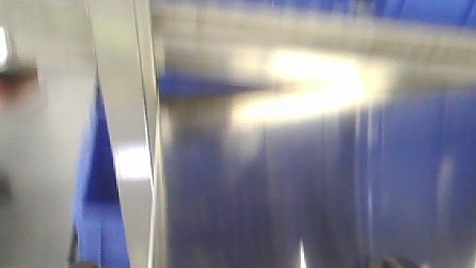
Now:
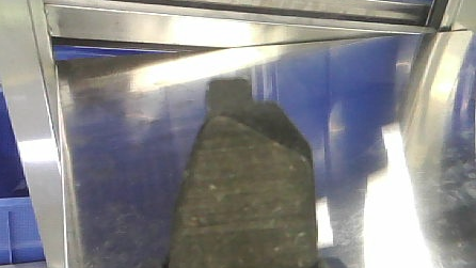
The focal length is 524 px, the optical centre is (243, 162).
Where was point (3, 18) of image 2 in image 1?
[113, 49]
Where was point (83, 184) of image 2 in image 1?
[175, 225]
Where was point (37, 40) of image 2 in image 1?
[143, 71]
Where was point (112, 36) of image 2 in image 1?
[216, 70]
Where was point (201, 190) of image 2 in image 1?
moved
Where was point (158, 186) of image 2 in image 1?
[249, 240]
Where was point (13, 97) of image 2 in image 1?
[115, 127]
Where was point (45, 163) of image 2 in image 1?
[138, 190]
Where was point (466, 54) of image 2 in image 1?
out of view
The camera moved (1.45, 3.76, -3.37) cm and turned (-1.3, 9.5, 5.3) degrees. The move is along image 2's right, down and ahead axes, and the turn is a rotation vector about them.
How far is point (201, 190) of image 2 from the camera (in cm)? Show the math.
In image 1: it moved, so can't triangulate
Depth by eye ≈ 11.5 cm
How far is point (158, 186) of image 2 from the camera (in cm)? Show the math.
In image 1: (249, 240)
Lens distortion: small
Corrected for the turn = (249, 240) rotated by (1.3, -9.5, -5.3) degrees = (168, 232)
Shift in y = 232 - 186 = 46 px
Pixels from centre = 232 - 162 = 70 px
Depth = (focal length × move down - pixels from centre × move ahead) / shift = (524 × 3.76 - 70 × (-3.37)) / 46 = (1970.24 - (-235.9)) / 46 = 2206.14 / 46 = 48.0 cm
